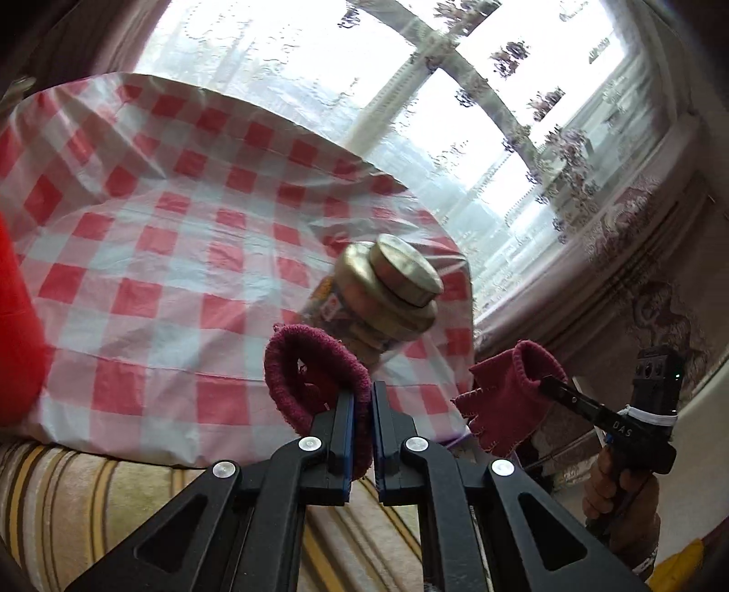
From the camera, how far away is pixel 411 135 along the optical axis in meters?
0.69

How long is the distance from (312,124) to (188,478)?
707mm

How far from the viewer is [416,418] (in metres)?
0.41

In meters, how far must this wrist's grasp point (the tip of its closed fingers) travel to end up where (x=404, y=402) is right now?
0.31

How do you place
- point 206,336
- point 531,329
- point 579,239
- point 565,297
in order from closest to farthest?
point 206,336
point 579,239
point 565,297
point 531,329

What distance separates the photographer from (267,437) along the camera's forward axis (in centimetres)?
25.9

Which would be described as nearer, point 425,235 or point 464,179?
point 425,235

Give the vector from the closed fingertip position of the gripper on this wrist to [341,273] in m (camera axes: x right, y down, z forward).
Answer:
(-0.020, -0.076, 0.167)

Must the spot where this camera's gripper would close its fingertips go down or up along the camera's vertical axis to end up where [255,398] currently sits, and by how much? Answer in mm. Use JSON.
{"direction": "down", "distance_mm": 58}

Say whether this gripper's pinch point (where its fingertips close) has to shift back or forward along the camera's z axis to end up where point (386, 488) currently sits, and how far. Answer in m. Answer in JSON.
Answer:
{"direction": "back", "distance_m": 0.066}

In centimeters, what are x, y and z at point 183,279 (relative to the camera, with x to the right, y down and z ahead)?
(-22.7, -4.2, 30.9)

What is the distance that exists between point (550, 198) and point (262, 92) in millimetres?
1094

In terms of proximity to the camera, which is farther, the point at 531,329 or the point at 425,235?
the point at 531,329

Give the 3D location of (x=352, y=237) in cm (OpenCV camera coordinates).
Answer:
(-1.6, -15.7, 57.8)

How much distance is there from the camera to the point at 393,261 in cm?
28.3

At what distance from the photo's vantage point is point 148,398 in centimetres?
20.2

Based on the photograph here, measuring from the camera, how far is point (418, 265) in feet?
1.04

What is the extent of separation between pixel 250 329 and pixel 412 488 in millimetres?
306

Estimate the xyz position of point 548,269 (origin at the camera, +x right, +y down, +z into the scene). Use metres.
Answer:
(0.846, -0.192, 1.046)

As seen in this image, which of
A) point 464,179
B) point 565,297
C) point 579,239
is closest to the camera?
point 464,179

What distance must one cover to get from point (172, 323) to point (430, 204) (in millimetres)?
841

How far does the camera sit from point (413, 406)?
16.49 inches

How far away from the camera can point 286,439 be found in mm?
271

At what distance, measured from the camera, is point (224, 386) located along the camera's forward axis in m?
0.26

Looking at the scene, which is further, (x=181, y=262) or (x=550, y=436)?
(x=550, y=436)

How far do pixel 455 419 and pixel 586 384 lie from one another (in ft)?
4.38

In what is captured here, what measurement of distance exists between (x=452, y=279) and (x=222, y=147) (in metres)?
0.54
